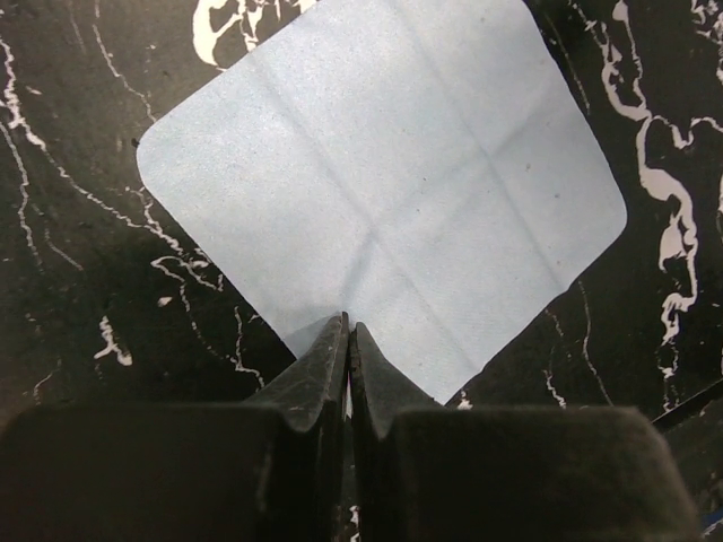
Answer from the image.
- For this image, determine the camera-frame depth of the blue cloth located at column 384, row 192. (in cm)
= 14.9
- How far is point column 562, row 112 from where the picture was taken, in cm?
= 16.5
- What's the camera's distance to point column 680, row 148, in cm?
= 18.5
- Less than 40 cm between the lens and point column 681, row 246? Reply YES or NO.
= YES.
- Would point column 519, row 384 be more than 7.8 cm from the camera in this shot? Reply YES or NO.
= YES.
